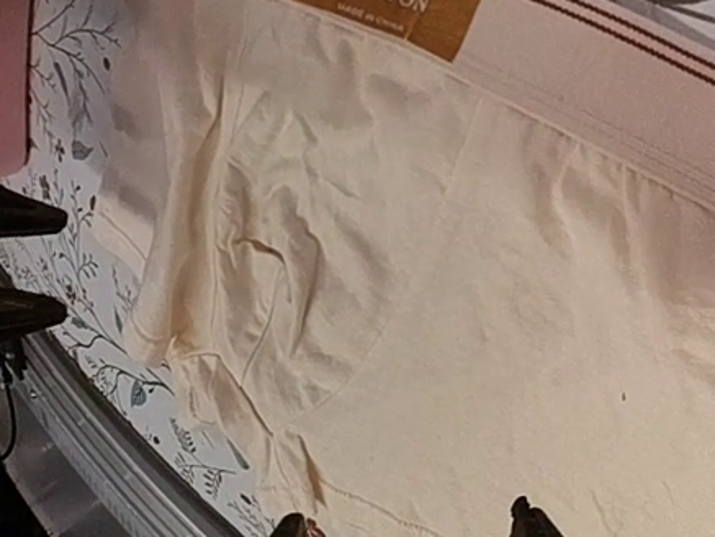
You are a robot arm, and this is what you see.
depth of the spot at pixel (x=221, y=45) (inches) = 7.7
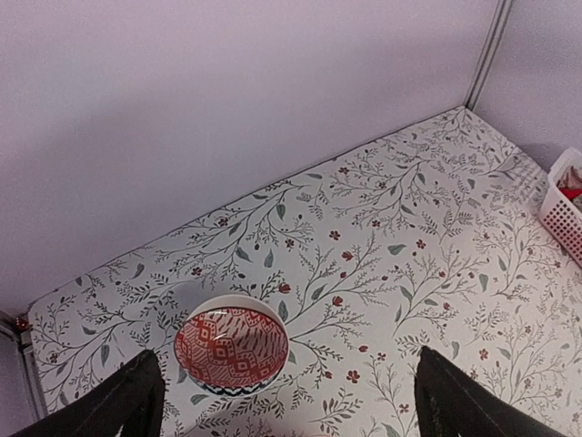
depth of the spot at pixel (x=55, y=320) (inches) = 14.1
